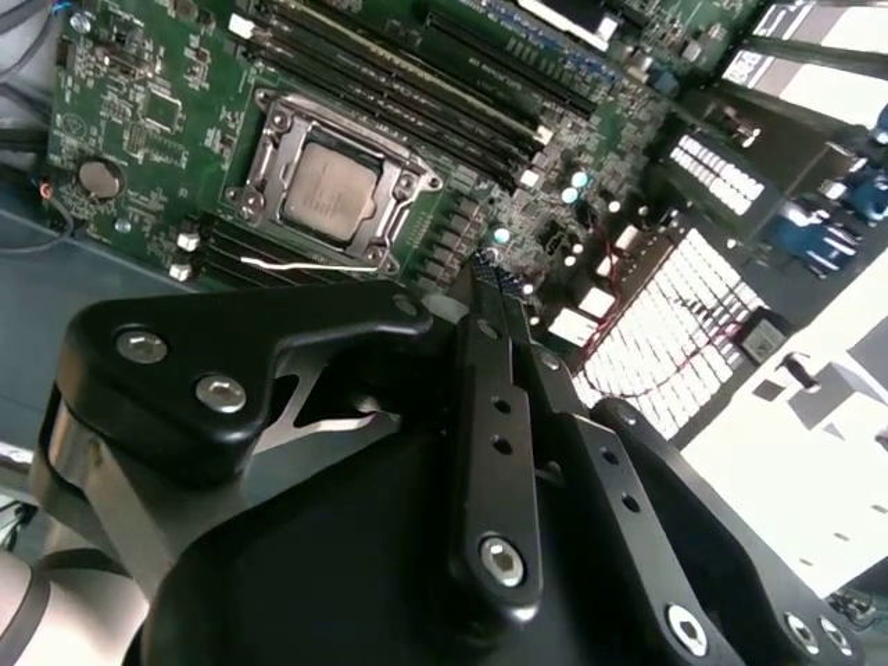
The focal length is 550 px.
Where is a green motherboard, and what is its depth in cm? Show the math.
Position in the image: (196, 104)
Edges: (50, 144), (647, 144)
Span in pixels = 647 − 50 = 597 px
Physical span ≈ 31.0 cm
Depth = focal length × physical span ÷ span in pixels = 550 × 31.0 ÷ 597 = 28.6 cm
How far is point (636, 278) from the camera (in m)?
0.29
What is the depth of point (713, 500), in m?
0.10
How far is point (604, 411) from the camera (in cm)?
11.5
